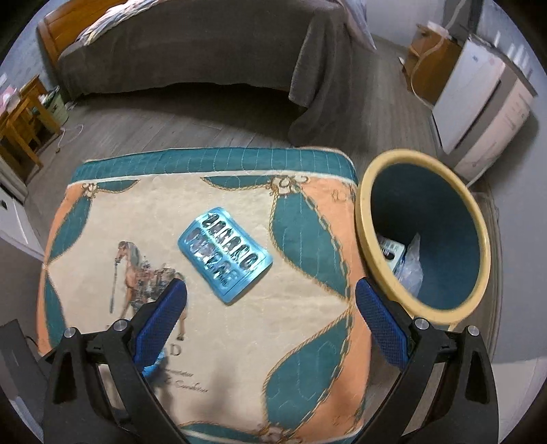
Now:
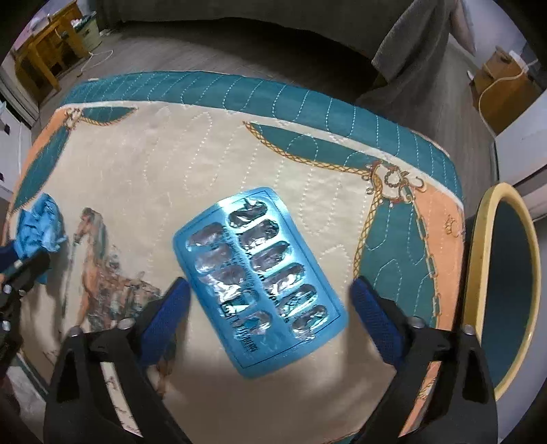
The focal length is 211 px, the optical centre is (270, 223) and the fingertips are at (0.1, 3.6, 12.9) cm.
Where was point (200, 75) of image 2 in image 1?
[171, 153]
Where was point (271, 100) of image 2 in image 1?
[212, 161]
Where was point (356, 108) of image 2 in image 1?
[259, 150]
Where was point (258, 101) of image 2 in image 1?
[205, 163]
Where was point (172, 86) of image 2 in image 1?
[157, 163]
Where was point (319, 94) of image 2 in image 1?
[236, 150]
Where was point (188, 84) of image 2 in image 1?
[167, 161]
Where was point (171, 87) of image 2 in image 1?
[156, 164]
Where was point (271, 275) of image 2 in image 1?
[226, 244]
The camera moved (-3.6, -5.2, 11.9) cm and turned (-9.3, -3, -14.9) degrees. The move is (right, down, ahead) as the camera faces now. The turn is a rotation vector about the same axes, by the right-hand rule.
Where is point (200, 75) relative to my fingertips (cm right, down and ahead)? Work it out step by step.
In image 1: (171, 153)
Lens distortion: too large to triangulate
Estimated depth: about 14.3 cm
Right of the camera: about -6.1 cm
Down from the camera: about -13.0 cm
Offset = (right, down, depth) - fingertips = (-6.1, -13.0, 14.3) - (0.1, 3.6, 12.9) = (-6.2, -16.6, 1.4) cm
Would closing now pinch that exact spot? no
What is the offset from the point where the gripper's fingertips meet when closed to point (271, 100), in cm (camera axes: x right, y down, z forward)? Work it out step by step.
In image 1: (212, 161)
Lens distortion: too large to triangulate
Estimated depth: about 13.4 cm
Right of the camera: about 0.0 cm
Down from the camera: about -8.9 cm
Offset = (right, down, depth) - fingertips = (0.0, -8.9, 13.4) - (0.1, 3.6, 12.9) = (-0.1, -12.5, 0.5) cm
Would closing now pinch that exact spot? no
